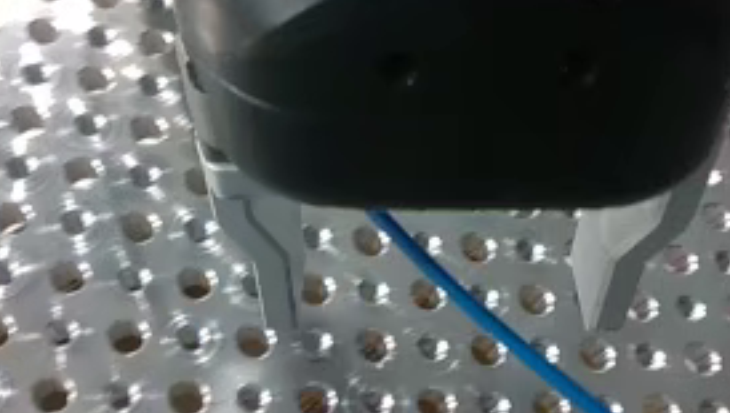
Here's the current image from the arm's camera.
Let me check the distance from the surface at (384,390) to the surface at (670,337). Report lengths in mm. Answer: 77
Let me check the distance from the surface at (590,355) to the surface at (102,145). Report lengths in mm. Answer: 134
Let me check the distance from the surface at (699,382) to the surface at (704,257). Report lengths in mm. Answer: 37
What's the camera depth reading for the surface at (384,390), in mm? Answer: 187
What's the distance to the surface at (699,382) from the camera position, in mm? Answer: 200
Estimate how far from the lens the surface at (310,289) is. Report lengths in mm. Answer: 200
Is the surface at (670,337) nearer than 100 millimeters to the camera or not? Yes or no? Answer: No
